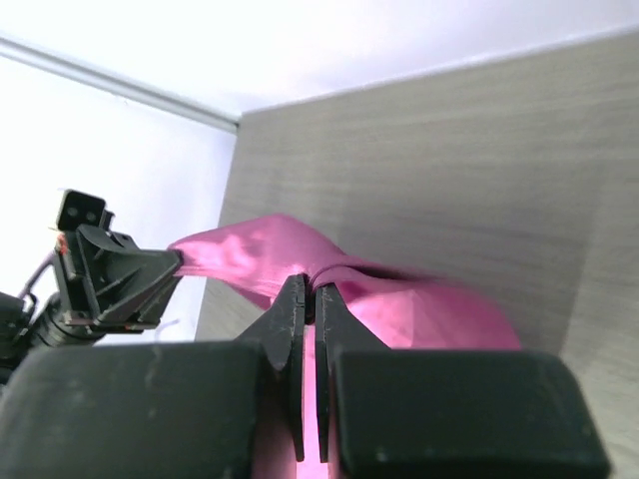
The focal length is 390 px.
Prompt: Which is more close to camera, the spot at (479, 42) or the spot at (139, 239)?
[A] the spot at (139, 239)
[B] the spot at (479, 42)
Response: B

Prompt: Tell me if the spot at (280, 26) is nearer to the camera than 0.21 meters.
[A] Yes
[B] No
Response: B

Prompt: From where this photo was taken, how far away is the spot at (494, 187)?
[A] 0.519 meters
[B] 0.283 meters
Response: B

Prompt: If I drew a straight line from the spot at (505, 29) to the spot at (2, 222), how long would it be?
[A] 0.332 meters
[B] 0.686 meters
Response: B

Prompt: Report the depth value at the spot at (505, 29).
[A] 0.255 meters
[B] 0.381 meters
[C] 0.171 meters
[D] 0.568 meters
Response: A

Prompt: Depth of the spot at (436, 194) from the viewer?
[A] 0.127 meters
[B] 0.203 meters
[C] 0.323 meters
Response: C

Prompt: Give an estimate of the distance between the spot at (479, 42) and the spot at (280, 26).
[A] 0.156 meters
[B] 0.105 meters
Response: A

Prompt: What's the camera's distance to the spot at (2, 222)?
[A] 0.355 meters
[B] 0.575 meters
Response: B

